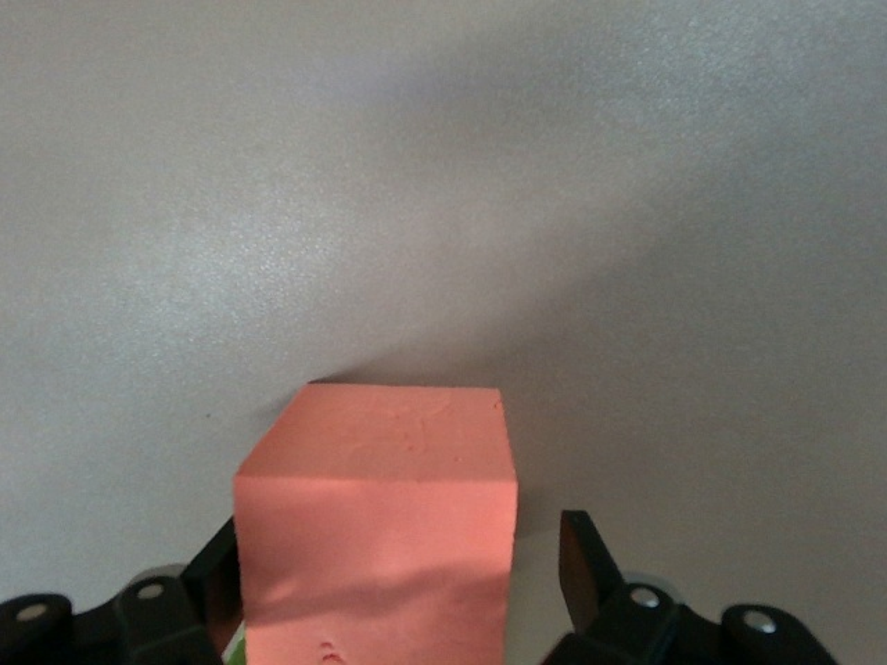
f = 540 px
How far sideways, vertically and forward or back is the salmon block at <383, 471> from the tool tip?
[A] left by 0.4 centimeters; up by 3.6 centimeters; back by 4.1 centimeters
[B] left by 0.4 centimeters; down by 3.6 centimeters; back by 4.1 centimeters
A
